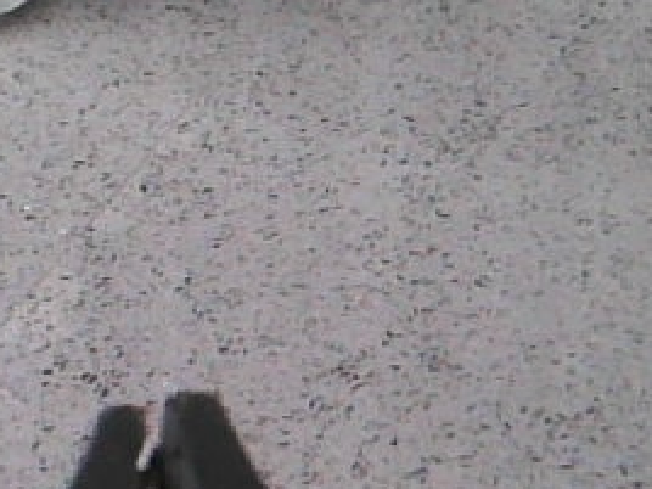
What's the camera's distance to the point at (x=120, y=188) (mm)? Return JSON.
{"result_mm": 335}
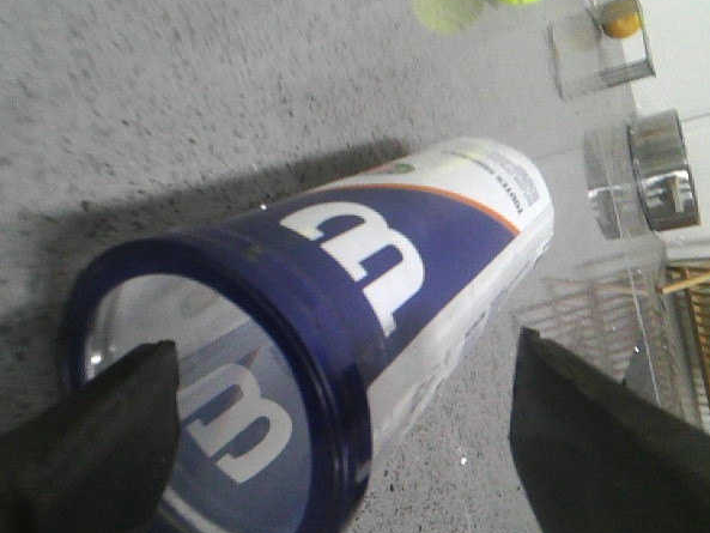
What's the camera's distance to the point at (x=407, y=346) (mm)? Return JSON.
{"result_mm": 130}
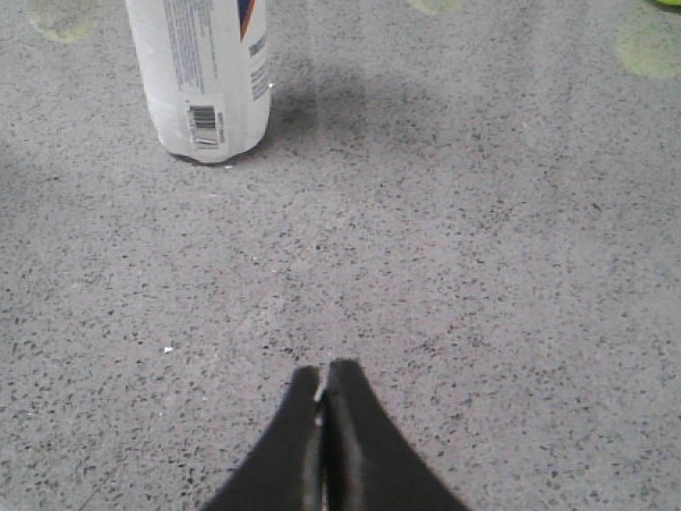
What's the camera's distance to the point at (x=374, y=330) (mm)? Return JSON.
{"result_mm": 302}
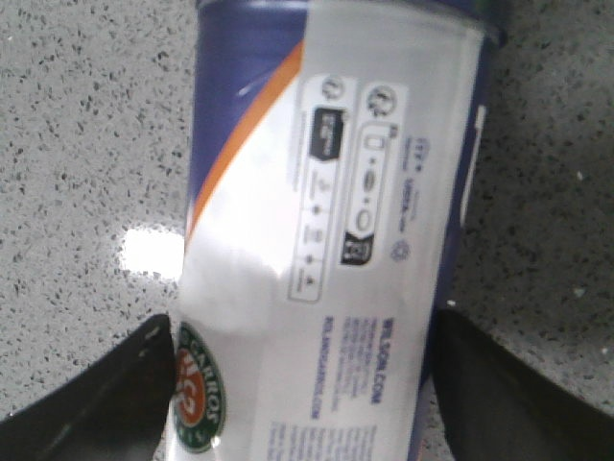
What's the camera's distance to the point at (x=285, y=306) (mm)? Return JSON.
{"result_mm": 93}
